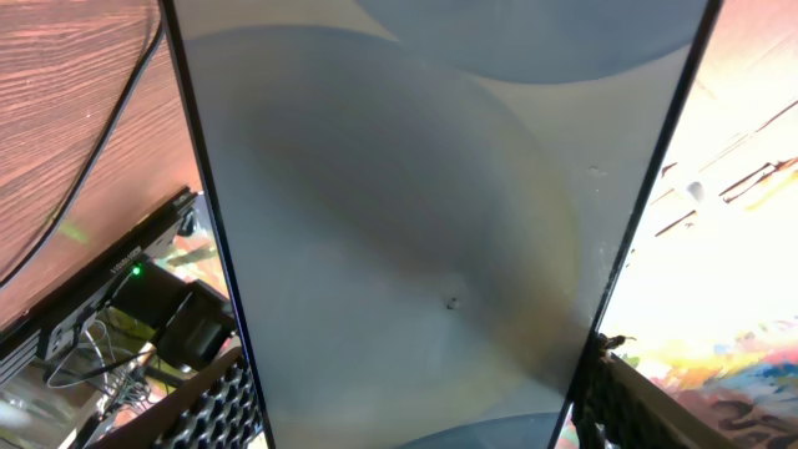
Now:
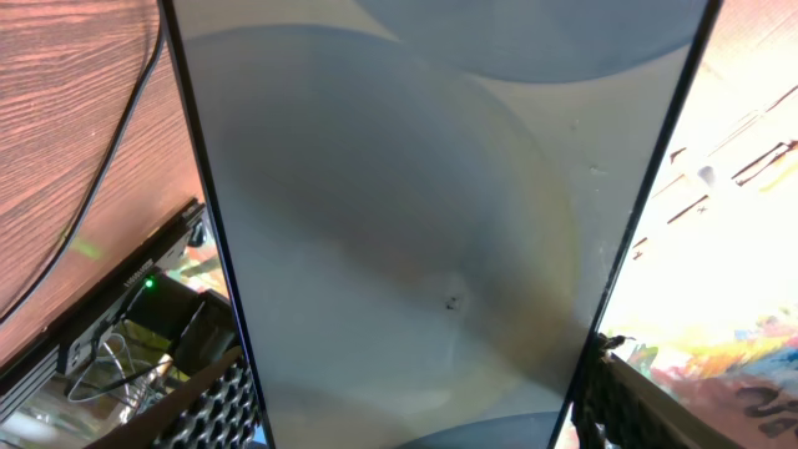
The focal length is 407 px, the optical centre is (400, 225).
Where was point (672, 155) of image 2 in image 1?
[664, 169]
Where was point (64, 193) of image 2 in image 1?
[55, 175]
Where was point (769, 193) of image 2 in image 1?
[755, 212]
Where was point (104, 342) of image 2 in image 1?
[86, 328]
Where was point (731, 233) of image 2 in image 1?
[716, 249]
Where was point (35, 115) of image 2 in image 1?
[30, 93]
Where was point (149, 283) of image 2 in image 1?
[136, 271]
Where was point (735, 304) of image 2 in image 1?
[716, 319]
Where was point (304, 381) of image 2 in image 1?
[303, 375]
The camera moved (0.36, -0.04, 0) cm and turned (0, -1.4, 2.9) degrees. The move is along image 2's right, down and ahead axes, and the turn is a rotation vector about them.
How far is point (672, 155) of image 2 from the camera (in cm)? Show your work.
In image 1: (664, 169)
Lens distortion: small
With the camera's turn undone = (664, 169) rotated by (0, 1.4, -2.9) degrees = (675, 154)
Shift in x = 675 − 672 = 3 px, too small to triangulate
Estimated depth ≈ 83.2 cm
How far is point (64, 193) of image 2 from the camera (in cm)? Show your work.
In image 1: (55, 175)
Lens distortion: small
With the camera's turn undone = (55, 175) rotated by (0, 1.4, -2.9) degrees = (70, 193)
Shift in x = 70 − 64 = 6 px, too small to triangulate
Estimated depth ≈ 28.0 cm
